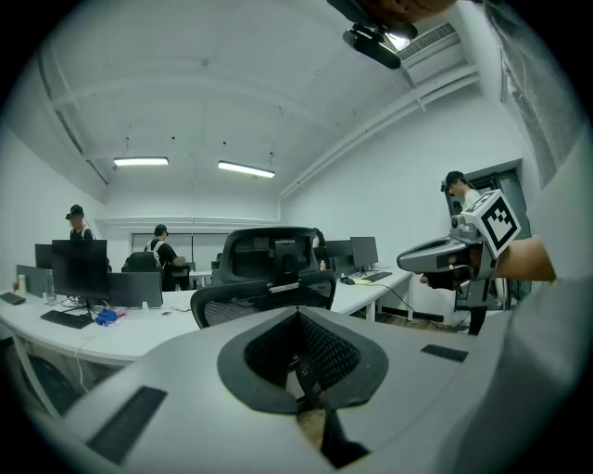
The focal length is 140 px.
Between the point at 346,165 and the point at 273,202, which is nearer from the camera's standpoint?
the point at 346,165

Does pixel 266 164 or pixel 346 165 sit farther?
pixel 266 164

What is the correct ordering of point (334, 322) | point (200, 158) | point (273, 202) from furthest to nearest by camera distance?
point (273, 202) → point (200, 158) → point (334, 322)

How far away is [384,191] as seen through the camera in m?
1.93

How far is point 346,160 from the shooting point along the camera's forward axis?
251.1 centimetres

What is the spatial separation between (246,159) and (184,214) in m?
2.10

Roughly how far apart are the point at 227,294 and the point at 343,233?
8.424 ft

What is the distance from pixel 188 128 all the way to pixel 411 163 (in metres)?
3.82

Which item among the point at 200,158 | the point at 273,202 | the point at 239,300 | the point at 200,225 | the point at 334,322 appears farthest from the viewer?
the point at 273,202

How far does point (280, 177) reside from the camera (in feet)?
13.09

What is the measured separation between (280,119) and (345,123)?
1.24 metres

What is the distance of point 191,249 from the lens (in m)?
3.39

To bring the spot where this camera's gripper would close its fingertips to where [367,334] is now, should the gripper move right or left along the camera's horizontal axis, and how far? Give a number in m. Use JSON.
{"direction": "right", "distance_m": 0.028}

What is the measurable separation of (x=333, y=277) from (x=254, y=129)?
3001mm

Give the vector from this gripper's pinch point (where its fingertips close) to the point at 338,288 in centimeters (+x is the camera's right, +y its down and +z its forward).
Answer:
(36.6, 38.7, 104.2)

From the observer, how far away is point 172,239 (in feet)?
10.24

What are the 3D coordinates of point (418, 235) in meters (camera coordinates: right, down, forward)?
(1.659, -0.032, 1.540)

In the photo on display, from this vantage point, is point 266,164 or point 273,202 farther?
point 273,202

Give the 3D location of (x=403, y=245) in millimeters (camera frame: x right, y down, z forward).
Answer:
(1541, 113, 1714)

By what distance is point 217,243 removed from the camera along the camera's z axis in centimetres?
382.1

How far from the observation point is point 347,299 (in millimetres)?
856

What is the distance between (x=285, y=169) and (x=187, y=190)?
2.71 metres

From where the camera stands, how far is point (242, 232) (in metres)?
0.35

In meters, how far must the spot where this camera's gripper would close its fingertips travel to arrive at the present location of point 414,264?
0.18

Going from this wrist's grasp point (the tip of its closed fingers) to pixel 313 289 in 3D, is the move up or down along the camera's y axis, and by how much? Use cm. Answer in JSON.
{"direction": "down", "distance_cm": 12.6}

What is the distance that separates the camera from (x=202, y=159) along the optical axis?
266.1 centimetres

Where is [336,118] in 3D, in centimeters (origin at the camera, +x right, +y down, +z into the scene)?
(76.6, -222.4, 209.0)
